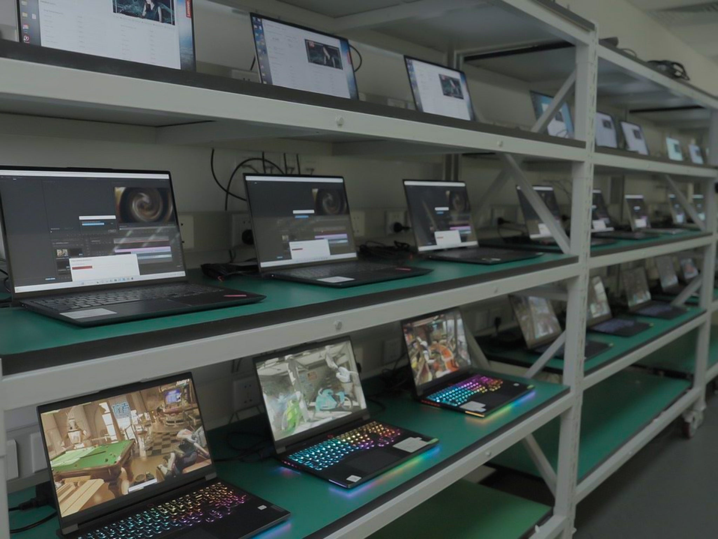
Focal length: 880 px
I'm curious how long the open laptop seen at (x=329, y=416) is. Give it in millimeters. 379
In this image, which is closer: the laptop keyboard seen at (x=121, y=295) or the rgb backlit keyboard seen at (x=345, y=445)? laptop keyboard
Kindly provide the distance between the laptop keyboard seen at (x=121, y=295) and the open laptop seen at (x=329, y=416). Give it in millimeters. 621
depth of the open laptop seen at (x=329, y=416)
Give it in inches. 79.7
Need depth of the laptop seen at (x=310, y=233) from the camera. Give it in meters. 2.077
